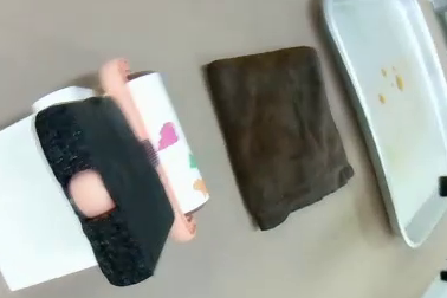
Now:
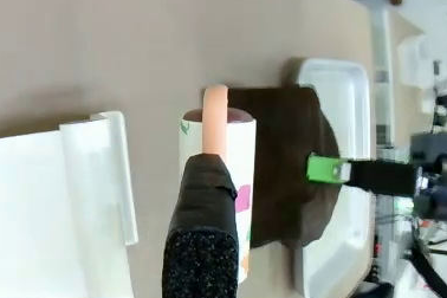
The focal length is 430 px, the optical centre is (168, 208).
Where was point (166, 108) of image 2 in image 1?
[180, 71]
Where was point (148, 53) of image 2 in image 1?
[145, 25]
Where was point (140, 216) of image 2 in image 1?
hidden
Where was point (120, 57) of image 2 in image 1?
[115, 36]
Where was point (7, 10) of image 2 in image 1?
out of view
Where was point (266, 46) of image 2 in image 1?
out of view
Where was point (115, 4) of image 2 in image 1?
out of view
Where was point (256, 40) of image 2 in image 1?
out of view
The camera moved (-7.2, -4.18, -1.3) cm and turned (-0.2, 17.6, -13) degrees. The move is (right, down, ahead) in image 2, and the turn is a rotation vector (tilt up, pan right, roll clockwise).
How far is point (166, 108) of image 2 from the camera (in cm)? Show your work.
Same point in image 1: (180, 71)
Lens distortion: too large to triangulate
Depth ≈ 37.2 cm
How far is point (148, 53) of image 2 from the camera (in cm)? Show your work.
Same point in image 1: (145, 25)
Lens distortion: too large to triangulate
Depth ≈ 34.8 cm
